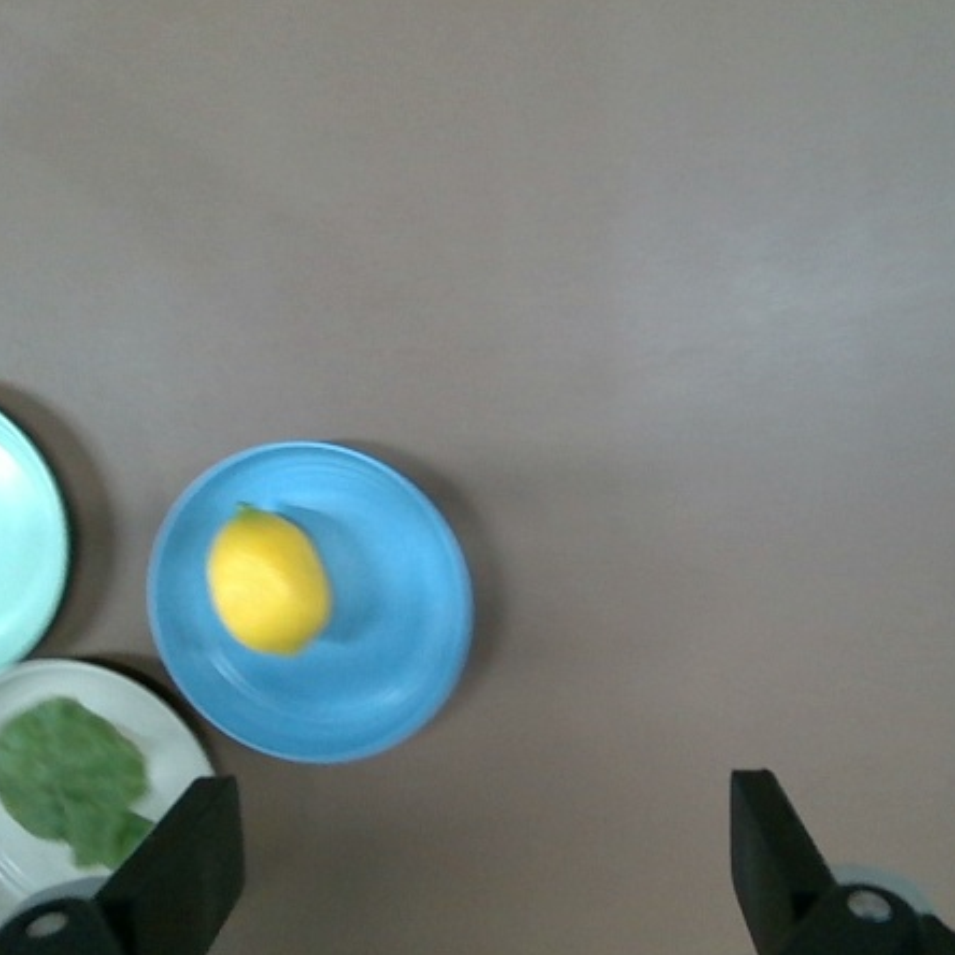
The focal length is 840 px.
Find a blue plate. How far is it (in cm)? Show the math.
Position in the image: (373, 680)
Edges: (149, 603), (472, 603)
Size in pixels = 472 - 149 = 323 px
Physical size ~ 20.0 cm
Depth = focal length * physical size / size in pixels = 840 * 20.0 / 323 = 52.0 cm
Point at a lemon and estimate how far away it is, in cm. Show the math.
Position in the image: (267, 579)
Edges: (217, 533), (318, 634)
Size in pixels = sqrt((318 - 217)**2 + (634 - 533)**2) = 143 px
Physical size ~ 8.1 cm
Depth = focal length * physical size / size in pixels = 840 * 8.1 / 143 = 47.6 cm
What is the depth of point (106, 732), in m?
0.535
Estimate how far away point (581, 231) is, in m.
0.489
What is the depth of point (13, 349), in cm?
52.7
